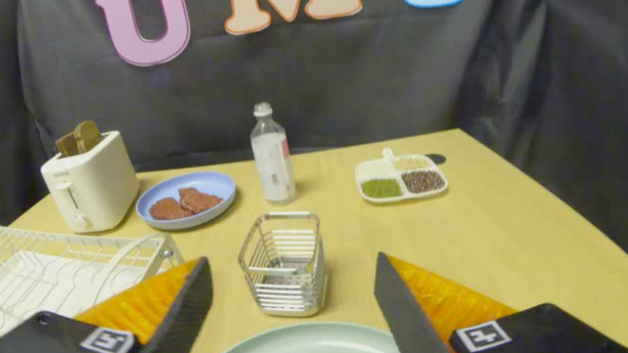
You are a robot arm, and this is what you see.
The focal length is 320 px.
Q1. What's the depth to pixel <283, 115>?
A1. roughly 0.837 m

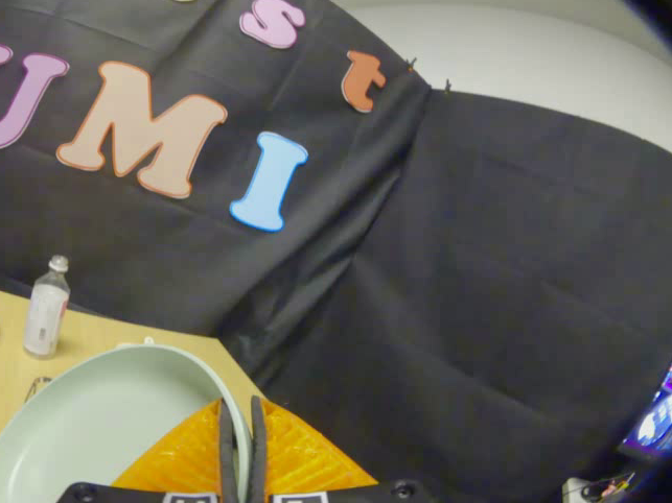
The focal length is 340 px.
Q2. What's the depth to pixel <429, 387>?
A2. roughly 0.936 m

